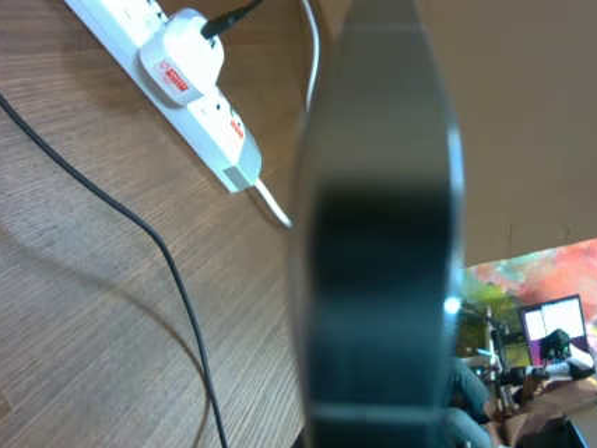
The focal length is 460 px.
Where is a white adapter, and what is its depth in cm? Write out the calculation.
Pixel: (181, 58)
Endpoints: (160, 85), (207, 39)
Apparent span = √((207 − 160)² + (85 − 39)²) = 66 px
Physical span ≈ 4.9 cm
Depth = focal length × physical span / apparent span = 460 × 4.9 / 66 = 34.2 cm
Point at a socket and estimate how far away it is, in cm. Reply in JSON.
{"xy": [125, 21], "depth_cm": 31.0}
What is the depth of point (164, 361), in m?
0.311
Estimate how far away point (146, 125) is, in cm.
34.3
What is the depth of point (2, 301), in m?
0.225
